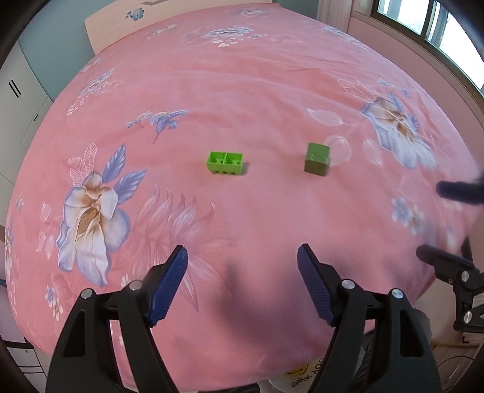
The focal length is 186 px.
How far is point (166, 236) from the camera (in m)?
0.198
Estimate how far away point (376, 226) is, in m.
0.187
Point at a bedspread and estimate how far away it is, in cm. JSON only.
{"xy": [242, 91], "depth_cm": 30.6}
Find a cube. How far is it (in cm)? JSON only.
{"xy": [316, 159], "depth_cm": 21.2}
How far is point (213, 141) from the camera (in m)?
0.255
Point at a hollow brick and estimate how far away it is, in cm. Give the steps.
Pixel: (225, 162)
Edge pixels: (206, 161), (243, 164)
Size in the image = √((243 - 206)² + (164 - 161)²) = 37 px
True size ≈ 4.6 cm
Depth = focal length · true size / size in the image = 186 · 4.6 / 37 = 23.1 cm
